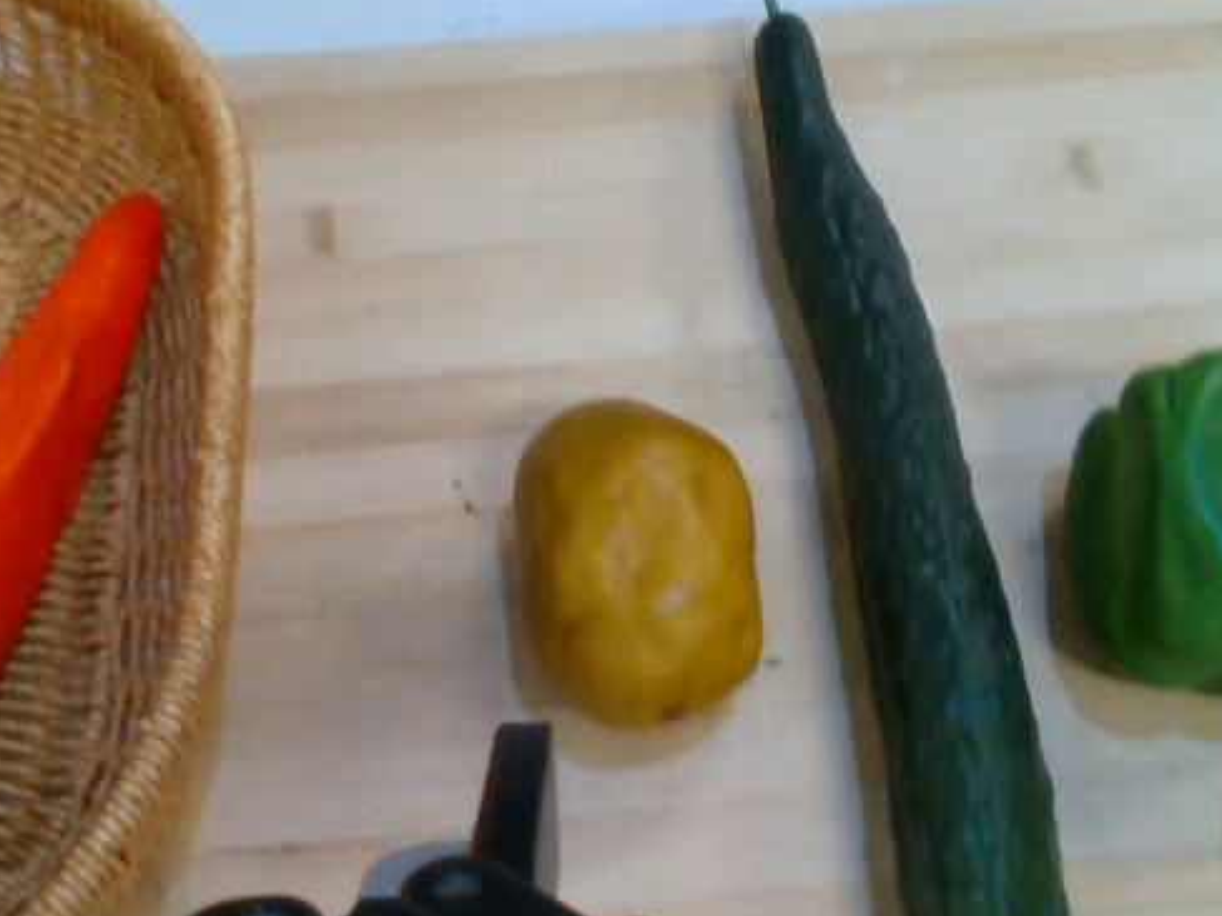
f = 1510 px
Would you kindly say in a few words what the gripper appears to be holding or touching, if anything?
Nothing that can be seen
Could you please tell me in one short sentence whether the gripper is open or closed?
I'm afraid it isn't clear, as only part of the gripper is in view.
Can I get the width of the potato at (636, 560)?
approx. 60 mm
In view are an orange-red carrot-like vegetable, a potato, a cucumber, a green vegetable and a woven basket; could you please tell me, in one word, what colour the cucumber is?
Green
